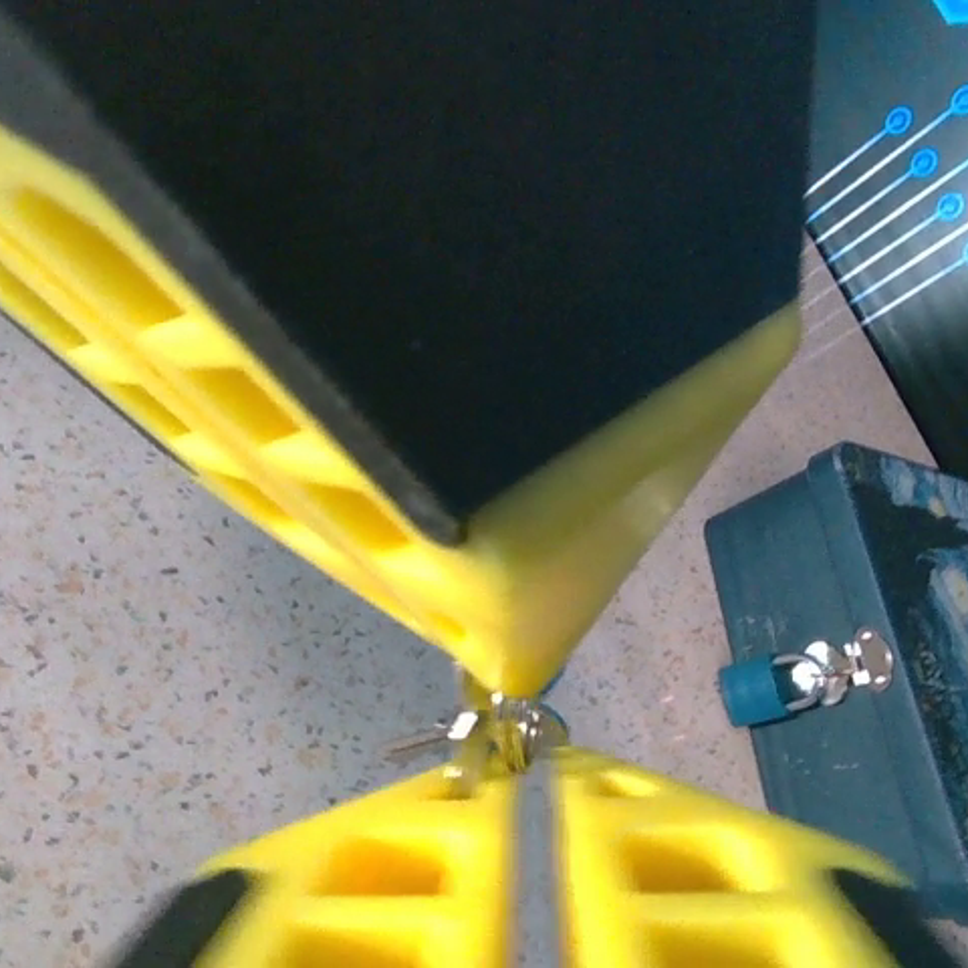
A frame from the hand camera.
Which edge of the photo, right or left, is the padlock farther from? Answer: Left
From the camera's own point of view, is the padlock toward its left or right? Answer: Right
